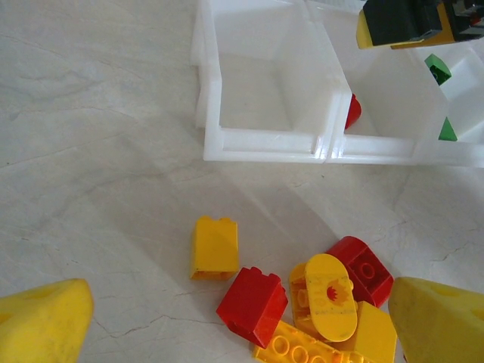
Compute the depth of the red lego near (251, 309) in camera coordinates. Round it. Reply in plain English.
Seen from the camera, the red lego near (251, 309) lies at a depth of 8 inches.
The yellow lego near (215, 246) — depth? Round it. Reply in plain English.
The estimated depth of the yellow lego near (215, 246) from the camera is 9 inches.
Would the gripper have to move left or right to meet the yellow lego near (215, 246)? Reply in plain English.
Relative to my fingers, the yellow lego near (215, 246) is on my left.
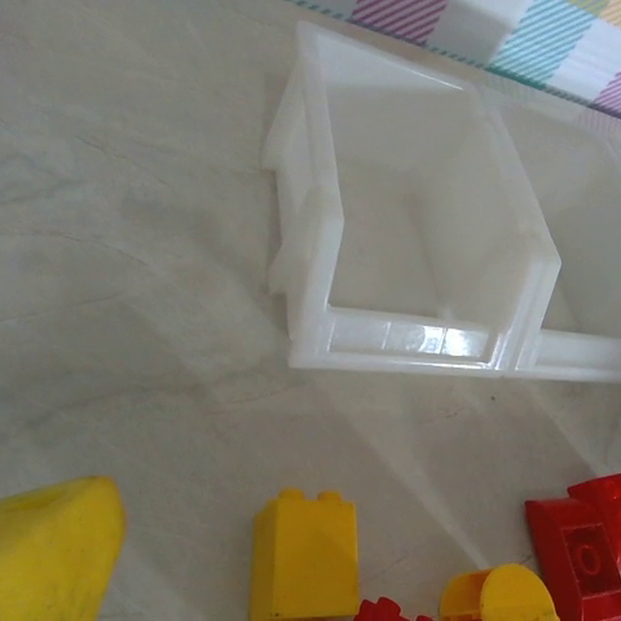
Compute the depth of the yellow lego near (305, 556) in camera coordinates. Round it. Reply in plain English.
Seen from the camera, the yellow lego near (305, 556) lies at a depth of 7 inches.
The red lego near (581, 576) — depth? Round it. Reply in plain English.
The estimated depth of the red lego near (581, 576) from the camera is 9 inches.
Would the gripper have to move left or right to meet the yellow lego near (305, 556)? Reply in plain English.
Relative to my fingers, the yellow lego near (305, 556) is on my left.
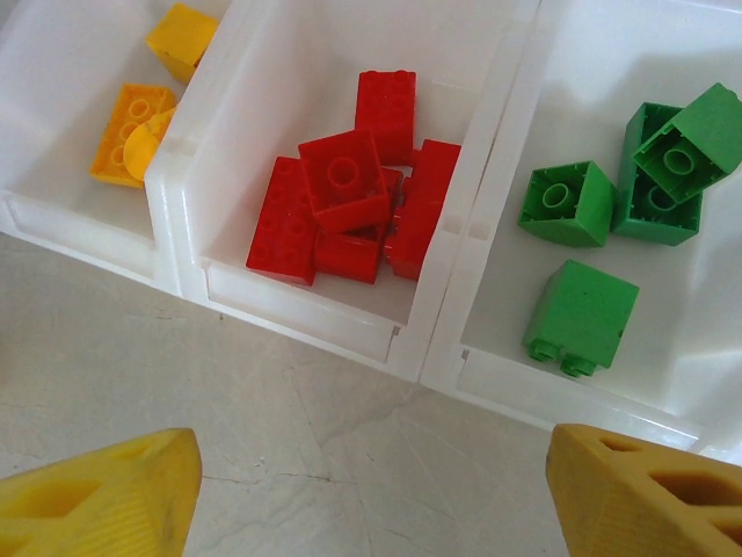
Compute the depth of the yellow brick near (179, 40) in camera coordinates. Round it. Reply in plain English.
Seen from the camera, the yellow brick near (179, 40) lies at a depth of 10 inches.
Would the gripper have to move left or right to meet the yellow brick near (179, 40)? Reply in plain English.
Relative to my fingers, the yellow brick near (179, 40) is on my left.
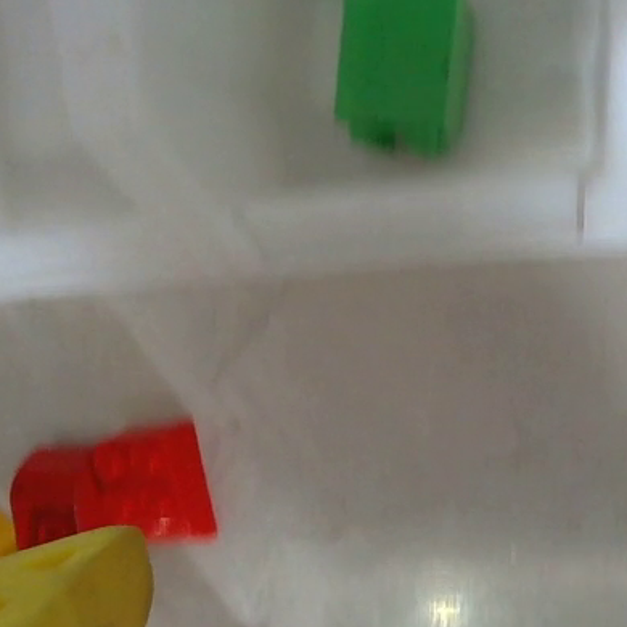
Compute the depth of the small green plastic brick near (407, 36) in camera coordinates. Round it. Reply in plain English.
Seen from the camera, the small green plastic brick near (407, 36) lies at a depth of 7 inches.
